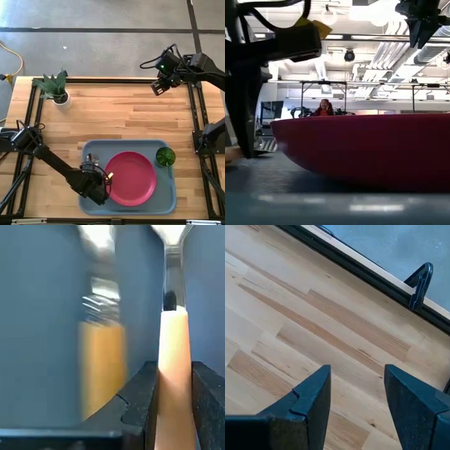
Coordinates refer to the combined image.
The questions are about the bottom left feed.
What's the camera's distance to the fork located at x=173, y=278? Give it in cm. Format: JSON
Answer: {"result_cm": 10.1}
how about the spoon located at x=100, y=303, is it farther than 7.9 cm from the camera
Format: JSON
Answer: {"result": true}
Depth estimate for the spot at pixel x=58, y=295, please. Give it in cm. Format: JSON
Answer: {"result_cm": 10.6}
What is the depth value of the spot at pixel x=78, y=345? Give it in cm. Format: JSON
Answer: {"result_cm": 10.7}
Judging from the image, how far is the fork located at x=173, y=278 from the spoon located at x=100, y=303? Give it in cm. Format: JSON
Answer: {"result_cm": 3.0}
